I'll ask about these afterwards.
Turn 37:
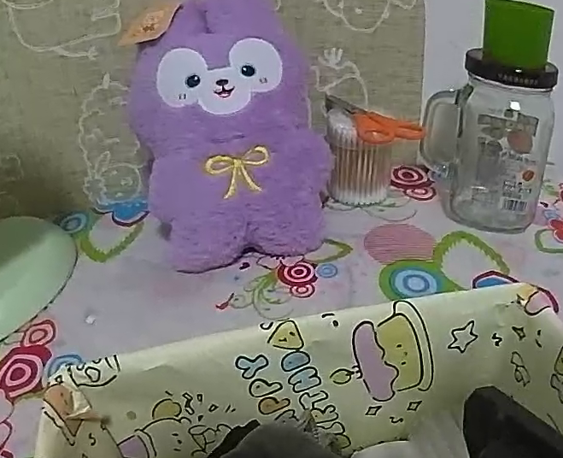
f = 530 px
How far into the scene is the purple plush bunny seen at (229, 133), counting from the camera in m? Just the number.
0.360

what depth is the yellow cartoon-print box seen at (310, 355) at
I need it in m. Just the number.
0.190

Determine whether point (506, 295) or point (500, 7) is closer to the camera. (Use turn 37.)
point (506, 295)

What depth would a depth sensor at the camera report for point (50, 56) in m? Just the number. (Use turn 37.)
0.419

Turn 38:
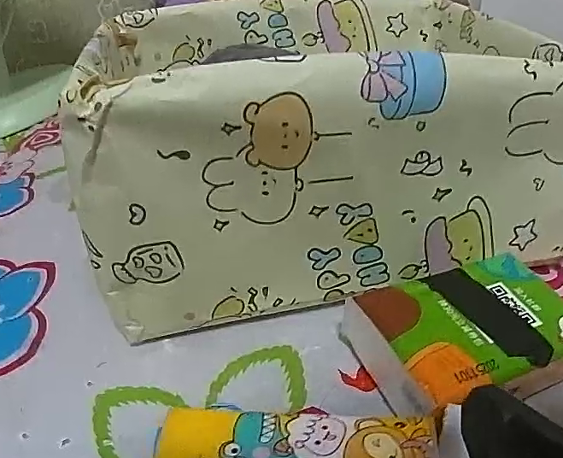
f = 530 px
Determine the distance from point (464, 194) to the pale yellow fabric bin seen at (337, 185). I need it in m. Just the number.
0.051

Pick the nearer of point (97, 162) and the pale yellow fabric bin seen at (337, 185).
point (97, 162)

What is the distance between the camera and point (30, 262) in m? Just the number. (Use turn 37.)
0.388

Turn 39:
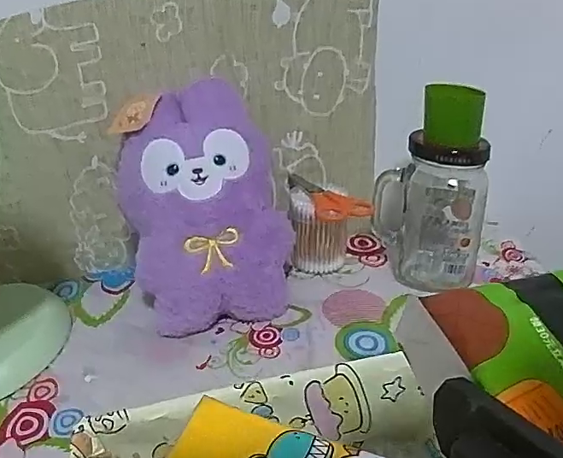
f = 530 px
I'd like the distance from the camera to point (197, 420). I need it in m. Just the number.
0.106

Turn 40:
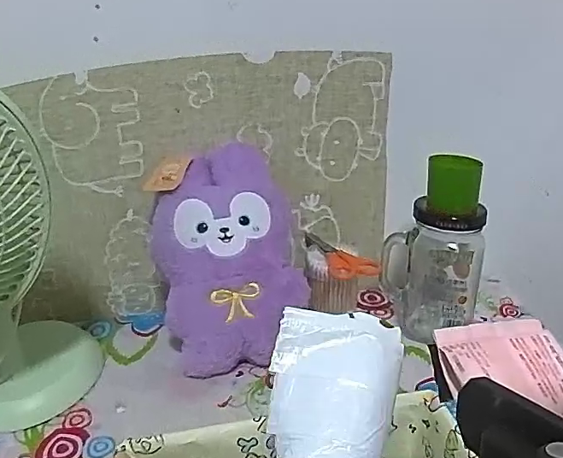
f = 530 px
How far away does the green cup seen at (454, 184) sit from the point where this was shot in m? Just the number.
0.465

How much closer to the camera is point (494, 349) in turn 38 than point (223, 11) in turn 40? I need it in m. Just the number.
0.359

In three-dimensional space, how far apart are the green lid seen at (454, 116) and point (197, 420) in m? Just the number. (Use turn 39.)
0.375

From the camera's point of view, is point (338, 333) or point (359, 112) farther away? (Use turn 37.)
point (359, 112)

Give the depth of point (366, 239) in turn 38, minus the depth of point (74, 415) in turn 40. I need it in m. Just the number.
-0.253

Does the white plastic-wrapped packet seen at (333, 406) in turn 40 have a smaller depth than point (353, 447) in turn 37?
yes

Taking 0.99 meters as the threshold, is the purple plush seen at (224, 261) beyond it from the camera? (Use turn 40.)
no

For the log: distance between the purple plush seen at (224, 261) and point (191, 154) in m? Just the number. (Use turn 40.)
0.139

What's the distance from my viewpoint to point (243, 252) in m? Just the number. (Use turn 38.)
0.174

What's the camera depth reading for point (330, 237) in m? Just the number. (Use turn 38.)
0.179

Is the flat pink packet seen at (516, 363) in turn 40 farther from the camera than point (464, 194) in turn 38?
no

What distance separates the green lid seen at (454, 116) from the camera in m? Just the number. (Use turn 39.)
0.416

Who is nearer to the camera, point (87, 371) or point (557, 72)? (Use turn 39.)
point (87, 371)

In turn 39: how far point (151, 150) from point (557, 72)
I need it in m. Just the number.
0.463

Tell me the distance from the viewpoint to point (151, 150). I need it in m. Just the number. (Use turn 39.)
0.437

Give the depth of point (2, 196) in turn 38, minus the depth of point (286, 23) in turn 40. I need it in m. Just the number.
-0.203

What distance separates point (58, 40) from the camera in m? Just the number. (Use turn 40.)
0.486

